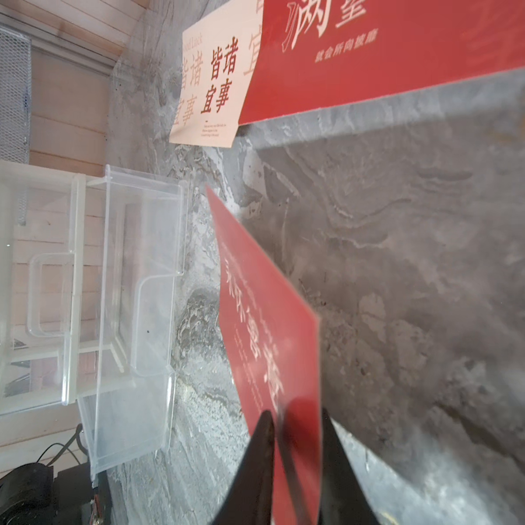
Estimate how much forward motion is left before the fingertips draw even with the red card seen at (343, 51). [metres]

Around 0.078 m to go.

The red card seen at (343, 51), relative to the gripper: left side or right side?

For the red card seen at (343, 51), it's right.

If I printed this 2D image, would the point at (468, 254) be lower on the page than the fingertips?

No.

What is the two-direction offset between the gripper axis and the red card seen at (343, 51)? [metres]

It's 0.018 m to the right and 0.105 m up.

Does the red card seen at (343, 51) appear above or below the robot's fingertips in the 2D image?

In the 2D image, the red card seen at (343, 51) is above the robot's fingertips.

